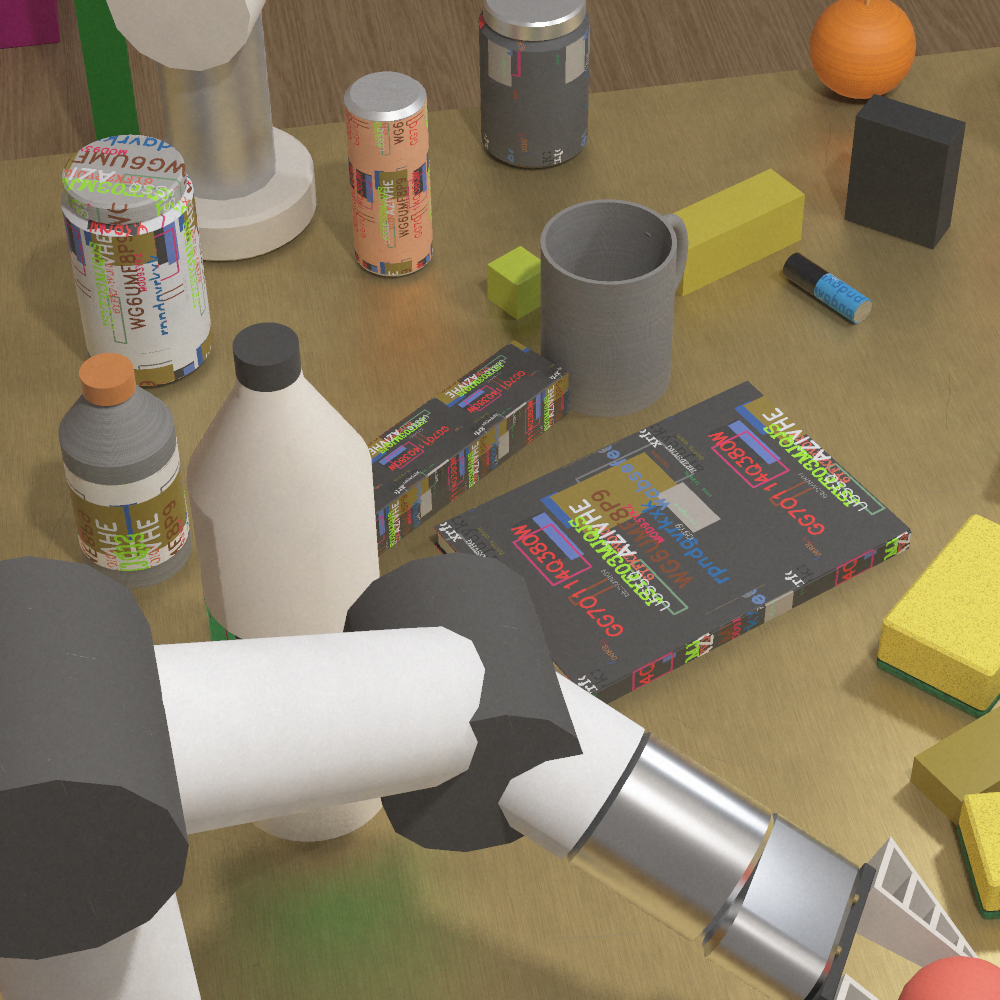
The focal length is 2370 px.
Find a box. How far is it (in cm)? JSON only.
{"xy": [462, 437], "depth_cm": 142.6}
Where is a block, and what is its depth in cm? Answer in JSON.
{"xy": [739, 227], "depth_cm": 156.6}
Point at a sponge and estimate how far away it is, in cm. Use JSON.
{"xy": [951, 623], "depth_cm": 130.9}
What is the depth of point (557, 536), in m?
1.394
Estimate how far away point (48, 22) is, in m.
3.427
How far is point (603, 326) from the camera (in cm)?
143.8
